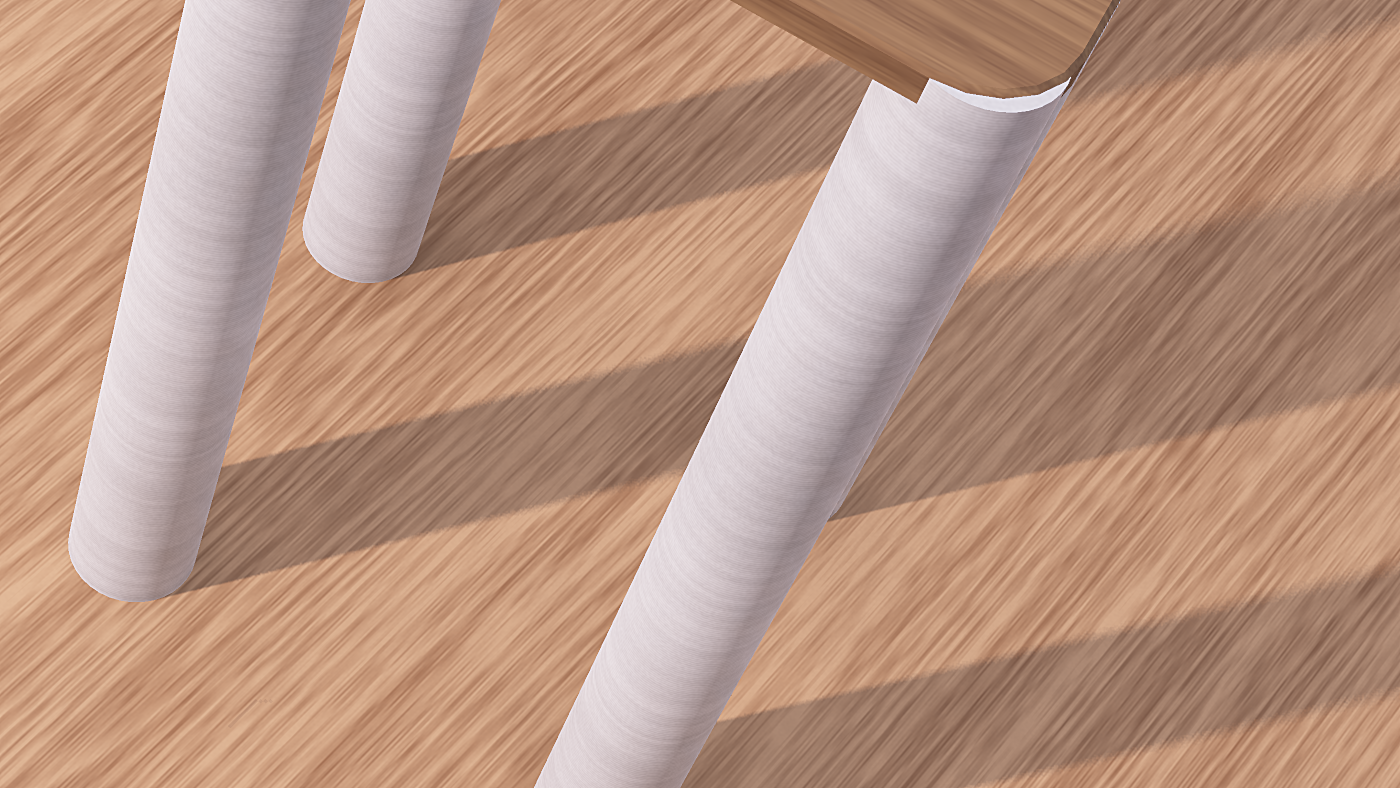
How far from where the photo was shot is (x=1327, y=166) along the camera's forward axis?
0.855m

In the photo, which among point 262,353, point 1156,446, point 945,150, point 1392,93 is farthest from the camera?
point 1392,93

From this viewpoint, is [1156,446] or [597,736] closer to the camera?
[597,736]

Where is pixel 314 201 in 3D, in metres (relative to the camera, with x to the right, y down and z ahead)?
(-0.083, -0.041, 0.754)

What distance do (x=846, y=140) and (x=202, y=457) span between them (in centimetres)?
18.6

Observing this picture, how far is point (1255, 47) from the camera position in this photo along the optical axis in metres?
0.871

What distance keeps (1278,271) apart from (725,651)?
0.835ft

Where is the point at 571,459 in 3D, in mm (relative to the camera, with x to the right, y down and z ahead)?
(-27, 14, 751)

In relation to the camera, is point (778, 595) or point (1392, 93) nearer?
point (778, 595)

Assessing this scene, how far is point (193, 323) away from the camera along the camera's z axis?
62.5 cm

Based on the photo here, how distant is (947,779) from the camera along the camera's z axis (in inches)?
28.79

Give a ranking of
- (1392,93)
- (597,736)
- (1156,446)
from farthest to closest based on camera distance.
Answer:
(1392,93)
(1156,446)
(597,736)

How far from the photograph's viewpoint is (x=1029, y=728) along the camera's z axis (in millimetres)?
743

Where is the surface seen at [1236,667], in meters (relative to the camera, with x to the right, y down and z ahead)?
(0.117, 0.060, 0.766)

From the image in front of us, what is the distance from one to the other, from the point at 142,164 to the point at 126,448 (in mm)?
120

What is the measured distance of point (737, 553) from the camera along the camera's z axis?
0.601 m

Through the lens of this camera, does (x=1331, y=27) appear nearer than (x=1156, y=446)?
No

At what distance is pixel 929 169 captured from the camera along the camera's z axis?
0.513 metres

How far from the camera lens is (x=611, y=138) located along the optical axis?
80.2 centimetres

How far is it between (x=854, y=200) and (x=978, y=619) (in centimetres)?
24.3

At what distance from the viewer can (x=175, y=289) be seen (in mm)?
618

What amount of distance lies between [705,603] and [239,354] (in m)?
0.099

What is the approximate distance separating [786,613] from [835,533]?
0.024m
